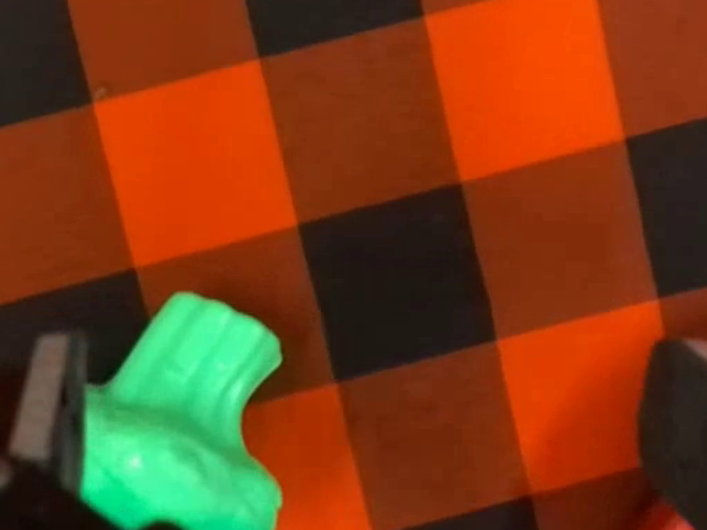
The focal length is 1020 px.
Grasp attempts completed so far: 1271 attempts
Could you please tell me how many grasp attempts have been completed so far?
So far, 1271 grasp attempts have been completed.
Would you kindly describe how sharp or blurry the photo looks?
The photo looks somewhat soft, and the dark parts at the lower edges are blurry.
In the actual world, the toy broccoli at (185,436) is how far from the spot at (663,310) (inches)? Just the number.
5.0
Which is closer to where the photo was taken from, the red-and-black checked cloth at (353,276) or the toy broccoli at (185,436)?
toy broccoli
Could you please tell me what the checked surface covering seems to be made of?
Woven fabric, it seems
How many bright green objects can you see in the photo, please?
There is one bright green object in view.
